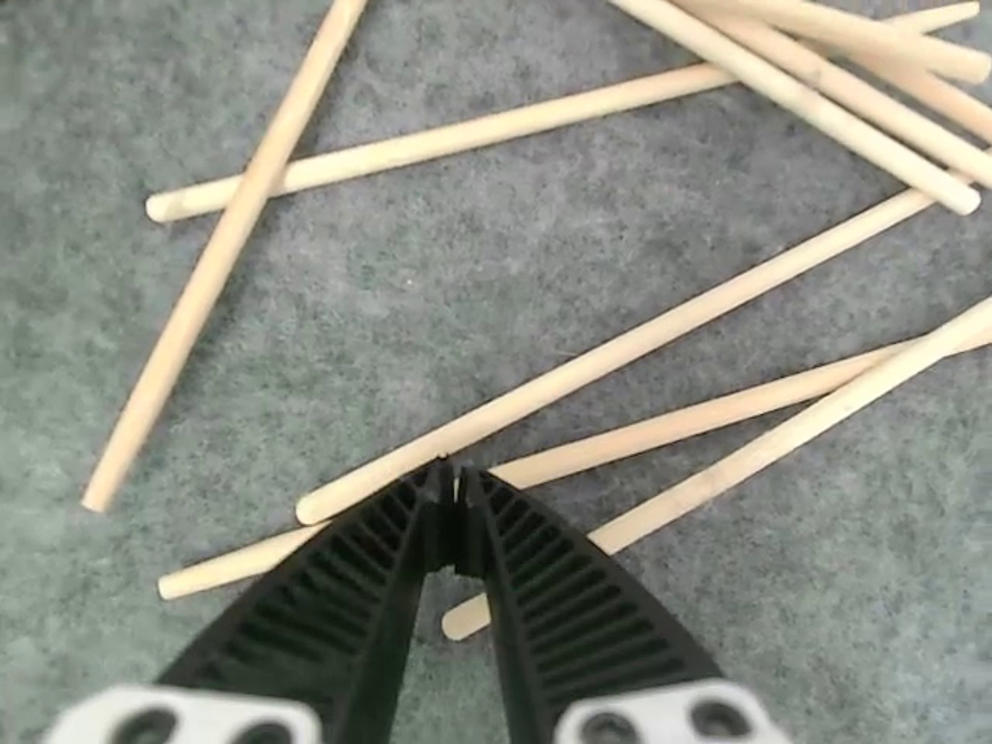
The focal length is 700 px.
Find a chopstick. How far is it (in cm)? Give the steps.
Location: (651, 343)
Opposite edges: (298, 515), (925, 196)
Apparent size = sqrt((925 - 298)^2 + (515 - 196)^2) = 703 px
Real size ≈ 15.3 cm
Depth = focal length * real size / apparent size = 700 * 15.3 / 703 = 15.2 cm
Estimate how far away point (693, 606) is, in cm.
14.5
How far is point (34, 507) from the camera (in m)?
0.13
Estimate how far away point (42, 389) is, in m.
0.14
